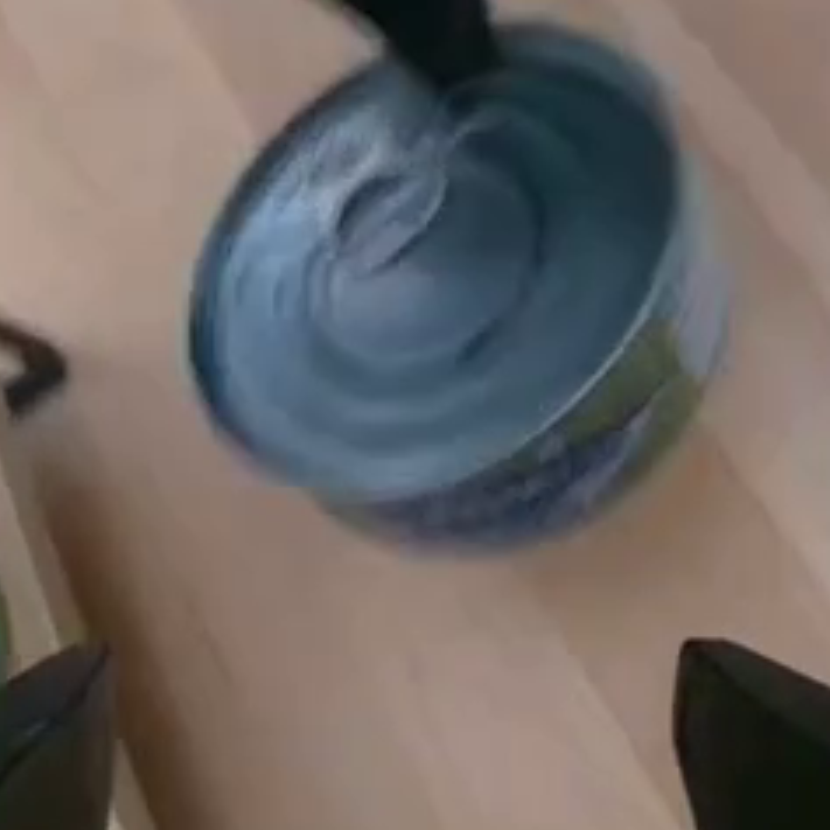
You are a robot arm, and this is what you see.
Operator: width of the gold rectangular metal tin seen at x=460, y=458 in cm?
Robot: I can't tell, because I don't see any gold rectangular metal tin.
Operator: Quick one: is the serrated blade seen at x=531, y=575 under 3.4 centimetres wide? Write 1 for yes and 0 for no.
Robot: This image doesn't seem to have a serrated blade in it.
